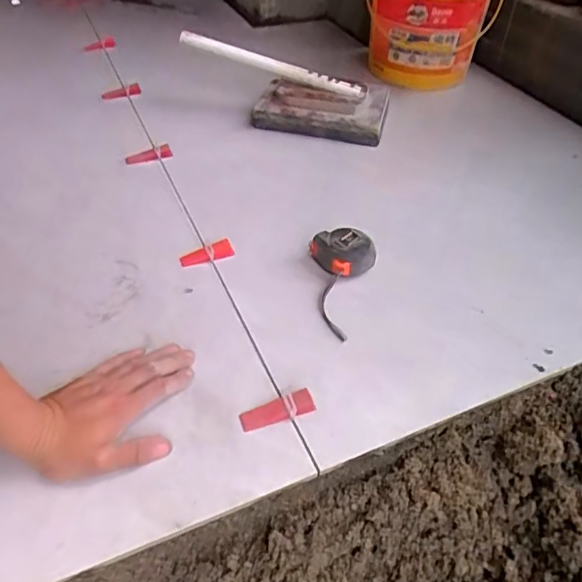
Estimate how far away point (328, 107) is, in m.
0.88
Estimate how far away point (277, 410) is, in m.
0.52
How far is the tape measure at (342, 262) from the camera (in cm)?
63.6
